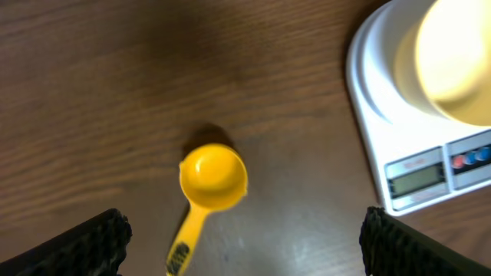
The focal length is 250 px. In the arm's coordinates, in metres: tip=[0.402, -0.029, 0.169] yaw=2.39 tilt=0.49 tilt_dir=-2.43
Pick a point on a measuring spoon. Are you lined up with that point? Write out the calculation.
Measuring spoon: pixel (213, 176)
Where the gripper would land: (236, 175)
Offset right in the picture ≈ -0.025 m
Offset up in the picture ≈ -0.003 m
Picture right, in the arm's axes = (cos(yaw), sin(yaw)) = (cos(2.39), sin(2.39)) = (-0.731, 0.683)
Picture up, in the arm's axes = (-sin(yaw), cos(yaw)) = (-0.683, -0.731)
Move = offset right · picture right + offset up · picture up = -0.025 · (-0.731, 0.683) + (-0.003) · (-0.683, -0.731) = (0.020, -0.015) m
Target = tip + move = (0.402, -0.029) + (0.020, -0.015) = (0.422, -0.044) m
Length of the move = √(0.020² + (-0.015)²) = 0.025 m
Lined up (within 0.02 m)? 0.025 ≥ 0.02, so no
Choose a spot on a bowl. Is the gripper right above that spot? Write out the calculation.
Bowl: pixel (460, 61)
Where the gripper would land: (236, 175)
Offset right in the picture ≈ 0.216 m
Offset up in the picture ≈ 0.114 m
Picture right, in the arm's axes = (cos(yaw), sin(yaw)) = (cos(2.39), sin(2.39)) = (-0.731, 0.683)
Picture up, in the arm's axes = (-sin(yaw), cos(yaw)) = (-0.683, -0.731)
Move = offset right · picture right + offset up · picture up = 0.216 · (-0.731, 0.683) + 0.114 · (-0.683, -0.731) = (-0.236, 0.064) m
Target = tip + move = (0.402, -0.029) + (-0.236, 0.064) = (0.166, 0.035) m
Length of the move = √((-0.236)² + 0.064²) = 0.245 m
Lined up (within 0.02 m)? 0.245 ≥ 0.02, so no
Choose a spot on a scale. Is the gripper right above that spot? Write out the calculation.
Scale: pixel (376, 154)
Where the gripper would land: (236, 175)
Offset right in the picture ≈ 0.146 m
Offset up in the picture ≈ 0.023 m
Picture right, in the arm's axes = (cos(yaw), sin(yaw)) = (cos(2.39), sin(2.39)) = (-0.731, 0.683)
Picture up, in the arm's axes = (-sin(yaw), cos(yaw)) = (-0.683, -0.731)
Move = offset right · picture right + offset up · picture up = 0.146 · (-0.731, 0.683) + 0.023 · (-0.683, -0.731) = (-0.122, 0.083) m
Target = tip + move = (0.402, -0.029) + (-0.122, 0.083) = (0.280, 0.054) m
Length of the move = √((-0.122)² + 0.083²) = 0.148 m
Lined up (within 0.02 m)? 0.148 ≥ 0.02, so no
